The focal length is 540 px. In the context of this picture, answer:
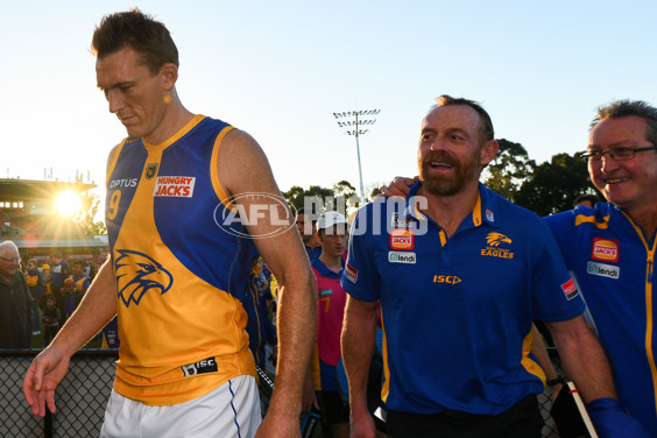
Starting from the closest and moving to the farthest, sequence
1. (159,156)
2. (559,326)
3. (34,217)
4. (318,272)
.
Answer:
(159,156), (559,326), (318,272), (34,217)

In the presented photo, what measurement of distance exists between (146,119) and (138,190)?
281 mm

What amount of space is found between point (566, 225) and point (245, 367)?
5.83ft

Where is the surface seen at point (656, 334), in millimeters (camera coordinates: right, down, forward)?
(1403, 496, 2343)

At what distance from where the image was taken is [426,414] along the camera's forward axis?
8.54 feet

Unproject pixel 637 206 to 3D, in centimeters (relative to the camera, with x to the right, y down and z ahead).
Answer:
(141, -6, 249)

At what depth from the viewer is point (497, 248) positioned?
2.59 meters

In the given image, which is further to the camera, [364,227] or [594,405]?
[364,227]

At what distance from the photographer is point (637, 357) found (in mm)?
2392

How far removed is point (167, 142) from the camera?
2.19 metres

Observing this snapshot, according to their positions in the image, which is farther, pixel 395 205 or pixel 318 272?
pixel 318 272

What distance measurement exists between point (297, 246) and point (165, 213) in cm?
51

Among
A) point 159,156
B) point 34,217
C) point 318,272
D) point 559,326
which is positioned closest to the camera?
point 159,156

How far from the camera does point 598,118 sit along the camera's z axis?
8.80 ft

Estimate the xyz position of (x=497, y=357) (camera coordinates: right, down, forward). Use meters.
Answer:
(0.79, 0.64, 2.55)

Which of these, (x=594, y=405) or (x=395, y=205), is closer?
(x=594, y=405)

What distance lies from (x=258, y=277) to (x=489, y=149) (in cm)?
309

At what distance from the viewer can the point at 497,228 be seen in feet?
8.70

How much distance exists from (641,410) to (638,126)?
1266 mm

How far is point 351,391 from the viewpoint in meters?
3.00

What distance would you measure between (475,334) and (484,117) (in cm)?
115

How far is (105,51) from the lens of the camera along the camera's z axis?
212 centimetres

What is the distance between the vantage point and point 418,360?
2619mm
